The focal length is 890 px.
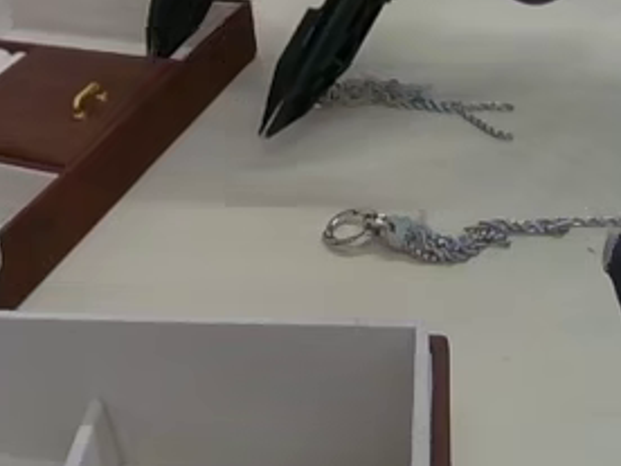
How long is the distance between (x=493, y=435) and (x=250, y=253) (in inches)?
4.19

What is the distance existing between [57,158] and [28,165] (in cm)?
1.1

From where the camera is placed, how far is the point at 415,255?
0.295 meters

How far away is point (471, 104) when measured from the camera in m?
0.363

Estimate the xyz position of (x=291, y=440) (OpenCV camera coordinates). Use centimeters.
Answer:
(-0.5, 4.8, 21.2)

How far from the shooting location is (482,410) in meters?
0.243

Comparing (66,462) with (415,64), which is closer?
(66,462)

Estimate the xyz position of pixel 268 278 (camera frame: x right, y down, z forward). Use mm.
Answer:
(-14, 14, 295)

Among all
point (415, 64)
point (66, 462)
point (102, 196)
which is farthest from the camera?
point (415, 64)

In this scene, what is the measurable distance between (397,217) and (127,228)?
0.324ft

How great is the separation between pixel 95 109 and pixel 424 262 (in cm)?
14.0

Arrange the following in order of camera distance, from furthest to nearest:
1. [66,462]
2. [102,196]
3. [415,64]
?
1. [415,64]
2. [102,196]
3. [66,462]

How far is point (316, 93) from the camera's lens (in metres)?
0.348

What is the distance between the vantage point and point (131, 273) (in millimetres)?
304

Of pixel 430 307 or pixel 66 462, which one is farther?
pixel 430 307

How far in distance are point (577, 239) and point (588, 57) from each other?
0.124 meters

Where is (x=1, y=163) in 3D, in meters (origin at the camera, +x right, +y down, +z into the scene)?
(-0.113, -0.025, 0.316)

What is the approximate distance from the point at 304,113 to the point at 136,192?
7.3cm

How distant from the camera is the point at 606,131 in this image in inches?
13.42

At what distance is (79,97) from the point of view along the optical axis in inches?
13.27

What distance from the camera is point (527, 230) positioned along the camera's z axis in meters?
0.299

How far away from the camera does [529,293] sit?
27.7 cm

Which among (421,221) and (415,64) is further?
(415,64)
